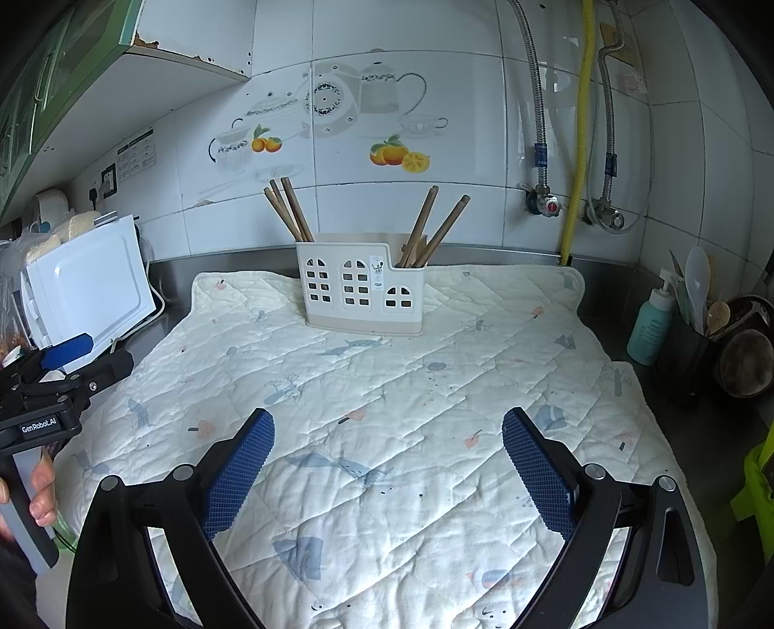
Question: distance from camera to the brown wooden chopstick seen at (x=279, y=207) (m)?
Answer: roughly 0.377m

